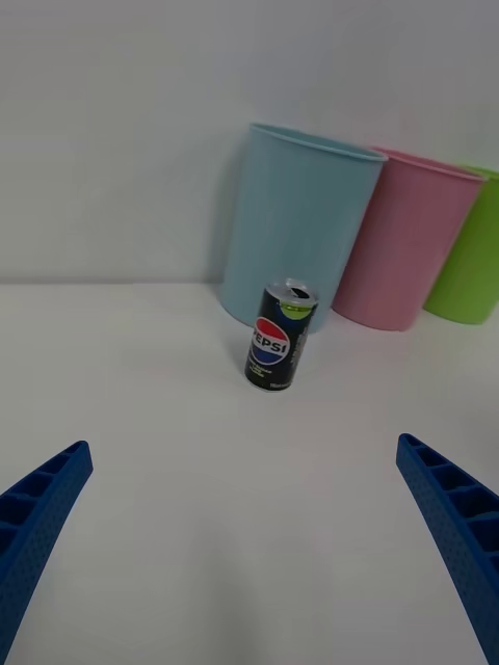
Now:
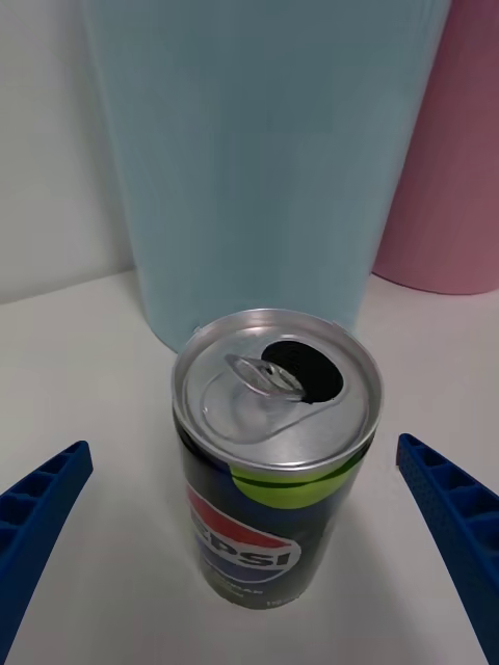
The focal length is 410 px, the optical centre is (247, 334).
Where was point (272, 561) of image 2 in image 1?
[280, 349]
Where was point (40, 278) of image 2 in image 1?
[171, 276]
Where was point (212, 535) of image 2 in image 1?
[263, 338]
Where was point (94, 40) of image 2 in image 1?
[246, 191]
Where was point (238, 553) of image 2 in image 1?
[271, 343]
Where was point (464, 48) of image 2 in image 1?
[380, 218]
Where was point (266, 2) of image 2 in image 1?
[306, 197]
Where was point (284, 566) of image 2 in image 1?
[283, 354]
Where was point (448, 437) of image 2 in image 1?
[352, 369]
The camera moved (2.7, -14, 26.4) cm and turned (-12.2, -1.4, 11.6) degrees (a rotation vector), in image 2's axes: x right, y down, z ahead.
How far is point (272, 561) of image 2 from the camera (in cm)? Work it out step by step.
In image 1: (280, 349)
Lens distortion: small
Without the rotation = (280, 349) rotated by (12.2, 1.4, -11.6) degrees = (284, 253)
Parallax in y = 253 - 561 = -308 px
Pixels from centre = 253 - 334 = -81 px
Depth = (focal length · move down - pixels from centre · move ahead) / parallax = (410 · (-14) - (-81) · 26.4) / (-308) = (-5740 - (-2138.4)) / (-308) = -3601.6 / (-308) = 11.7 cm
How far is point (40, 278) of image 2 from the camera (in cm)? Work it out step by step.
In image 1: (171, 276)
Lens distortion: small
Without the rotation = (171, 276) rotated by (12.2, 1.4, -11.6) degrees = (158, 201)
Parallax in x = 158 - 40 = 118 px
Pixels from centre = 158 - 247 = -89 px
Depth = (focal length · move right - pixels from centre · move ahead) / parallax = (410 · 2.7 - (-89) · 26.4) / 118 = (1107 - (-2349.6)) / 118 = 3456.6 / 118 = 29.3 cm
